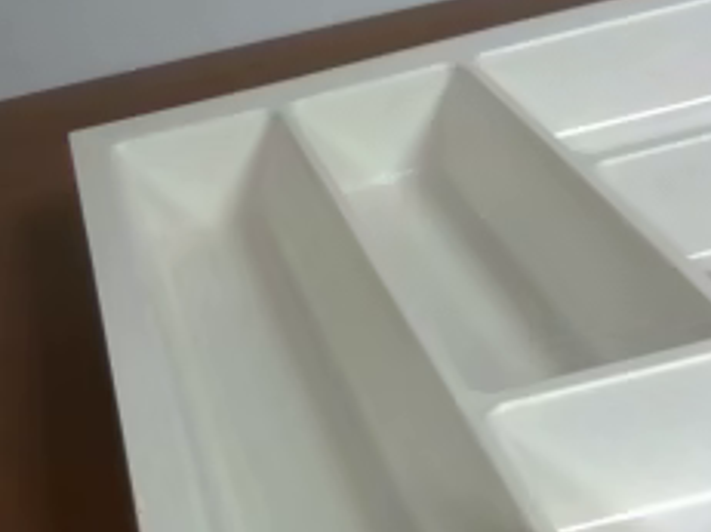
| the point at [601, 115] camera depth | 48cm. |
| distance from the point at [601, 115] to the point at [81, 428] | 28cm. |
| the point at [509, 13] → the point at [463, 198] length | 20cm. |
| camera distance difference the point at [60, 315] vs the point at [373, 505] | 8cm. |
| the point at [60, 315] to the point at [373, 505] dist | 16cm. |
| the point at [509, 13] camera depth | 60cm. |
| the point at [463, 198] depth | 44cm. |
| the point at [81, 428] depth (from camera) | 35cm. |
